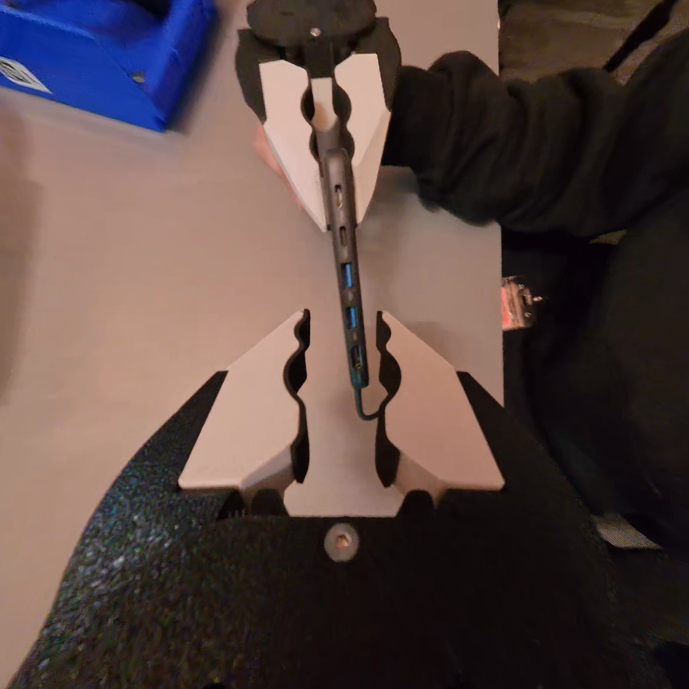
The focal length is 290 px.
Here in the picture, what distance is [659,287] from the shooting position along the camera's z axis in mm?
249

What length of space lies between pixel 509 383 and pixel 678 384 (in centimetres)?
15.3

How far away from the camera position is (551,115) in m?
0.273

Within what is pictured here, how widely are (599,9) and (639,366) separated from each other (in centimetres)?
216.6

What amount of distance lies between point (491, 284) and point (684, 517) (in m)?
0.264

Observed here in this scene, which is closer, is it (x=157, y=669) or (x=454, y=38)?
(x=157, y=669)

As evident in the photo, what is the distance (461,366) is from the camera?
320mm

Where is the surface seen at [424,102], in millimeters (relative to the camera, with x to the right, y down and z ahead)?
(68, -206, 245)

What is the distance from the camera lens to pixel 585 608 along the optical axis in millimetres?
46

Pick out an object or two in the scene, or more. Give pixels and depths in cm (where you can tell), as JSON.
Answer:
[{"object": "table", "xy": [149, 261], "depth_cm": 30.6}, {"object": "blue bin", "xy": [93, 67], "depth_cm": 25.2}, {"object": "hub cable", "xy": [361, 412]}]

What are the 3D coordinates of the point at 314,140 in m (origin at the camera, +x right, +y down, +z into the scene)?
(-0.016, -0.104, 0.148)

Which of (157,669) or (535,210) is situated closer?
(157,669)

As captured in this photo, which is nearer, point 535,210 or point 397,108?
point 397,108

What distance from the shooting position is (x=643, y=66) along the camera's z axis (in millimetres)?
266

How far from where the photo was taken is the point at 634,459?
0.262m

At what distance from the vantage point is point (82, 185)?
311 millimetres

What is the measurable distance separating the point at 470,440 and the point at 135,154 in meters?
0.431

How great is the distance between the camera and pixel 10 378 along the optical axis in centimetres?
27.9
